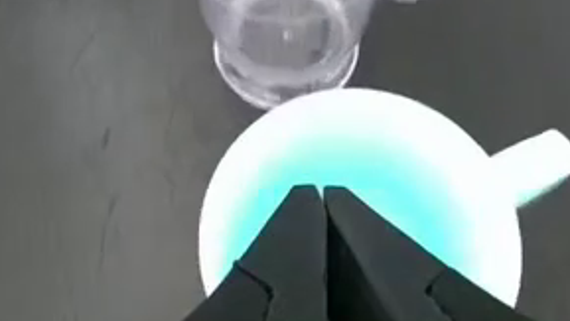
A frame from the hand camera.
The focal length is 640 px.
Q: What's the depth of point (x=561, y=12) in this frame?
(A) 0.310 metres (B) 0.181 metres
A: A
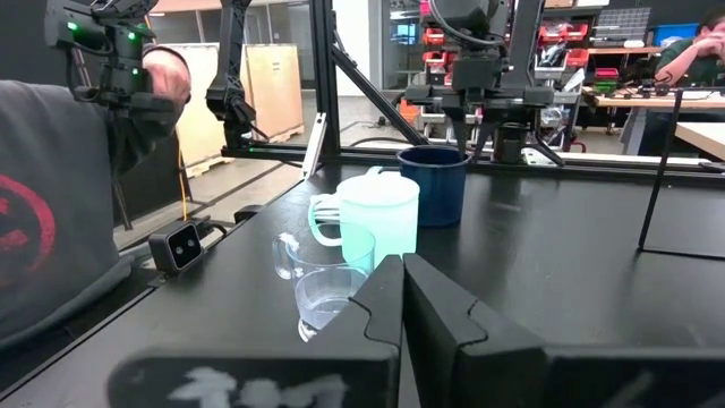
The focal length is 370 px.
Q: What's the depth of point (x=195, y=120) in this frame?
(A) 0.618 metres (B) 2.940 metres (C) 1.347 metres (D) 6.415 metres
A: B
